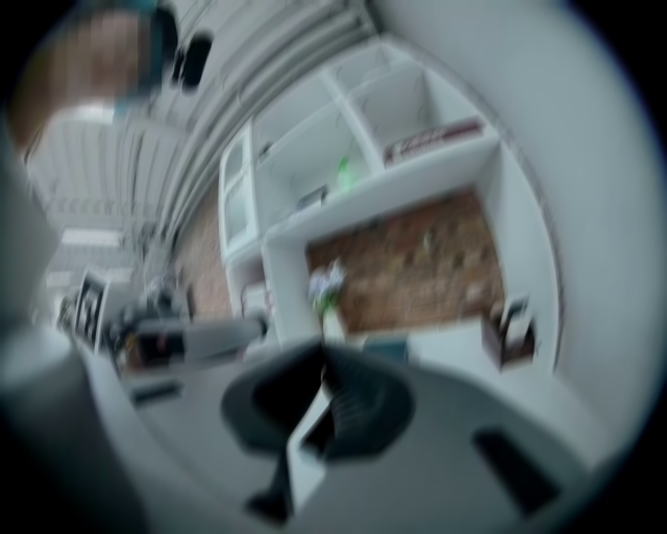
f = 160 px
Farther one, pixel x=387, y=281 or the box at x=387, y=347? Pixel x=387, y=281
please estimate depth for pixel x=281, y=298 About 513 mm
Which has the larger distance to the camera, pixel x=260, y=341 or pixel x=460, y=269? Pixel x=260, y=341
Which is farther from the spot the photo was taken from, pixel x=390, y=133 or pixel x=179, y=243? Pixel x=179, y=243
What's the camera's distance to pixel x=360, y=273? About 658 mm
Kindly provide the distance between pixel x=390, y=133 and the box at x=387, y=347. About 789 mm
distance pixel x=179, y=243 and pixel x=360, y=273 About 3437 mm
